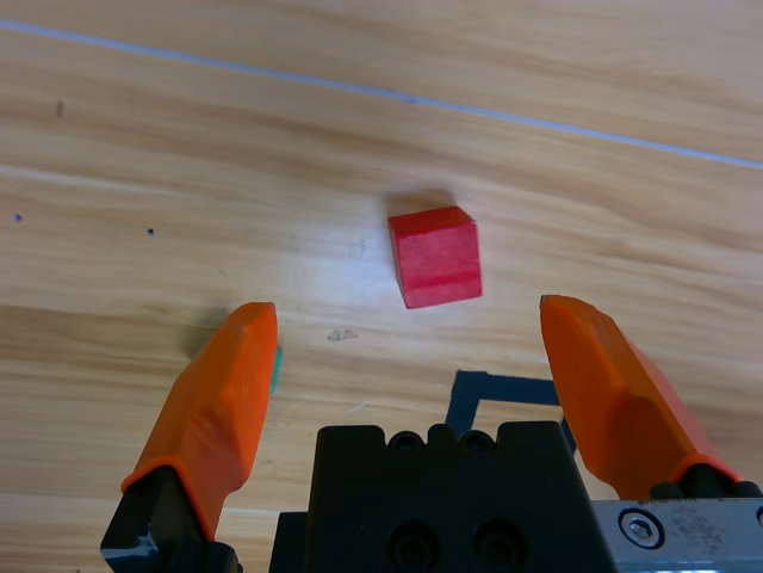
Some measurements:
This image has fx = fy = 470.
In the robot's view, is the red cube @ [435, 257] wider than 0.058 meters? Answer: nope
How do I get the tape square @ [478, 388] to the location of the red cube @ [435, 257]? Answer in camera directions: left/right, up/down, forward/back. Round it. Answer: left by 0.04 meters, up by 0.08 meters and back by 0.08 meters
